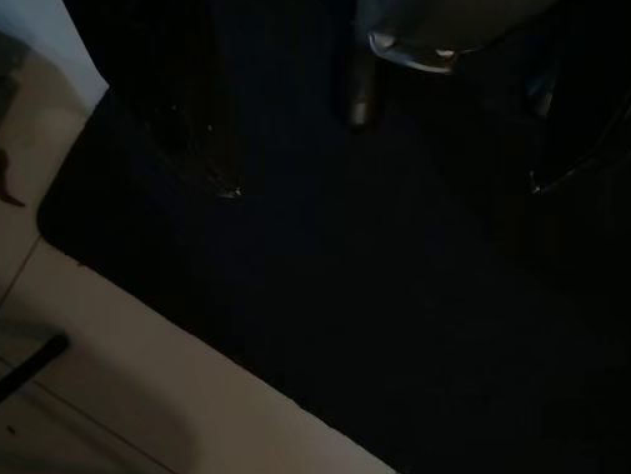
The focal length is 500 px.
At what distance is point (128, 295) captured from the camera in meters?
0.722

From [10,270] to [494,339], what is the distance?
0.691 metres

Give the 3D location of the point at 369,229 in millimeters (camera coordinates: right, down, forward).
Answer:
(71, -9, 651)

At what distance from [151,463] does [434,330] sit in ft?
1.559

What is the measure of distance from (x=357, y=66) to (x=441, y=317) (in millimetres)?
339

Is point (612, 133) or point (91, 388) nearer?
point (612, 133)

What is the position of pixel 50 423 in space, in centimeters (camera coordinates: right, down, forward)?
(-40.4, 28.6, 78.0)

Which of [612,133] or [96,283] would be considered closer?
[612,133]

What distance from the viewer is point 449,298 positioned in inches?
25.61

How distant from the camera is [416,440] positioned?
2.249 feet

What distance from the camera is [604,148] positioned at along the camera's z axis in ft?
0.265

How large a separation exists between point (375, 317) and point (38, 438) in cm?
56.0

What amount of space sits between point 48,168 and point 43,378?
314mm

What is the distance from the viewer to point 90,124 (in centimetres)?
68.0

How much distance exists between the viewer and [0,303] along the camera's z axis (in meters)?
0.754

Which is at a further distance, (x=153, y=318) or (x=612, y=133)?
(x=153, y=318)

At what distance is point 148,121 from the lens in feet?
0.266

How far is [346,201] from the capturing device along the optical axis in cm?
64.8

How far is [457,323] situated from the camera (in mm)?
654

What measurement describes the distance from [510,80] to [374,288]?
309mm

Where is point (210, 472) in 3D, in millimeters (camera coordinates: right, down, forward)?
(-155, 348, 741)
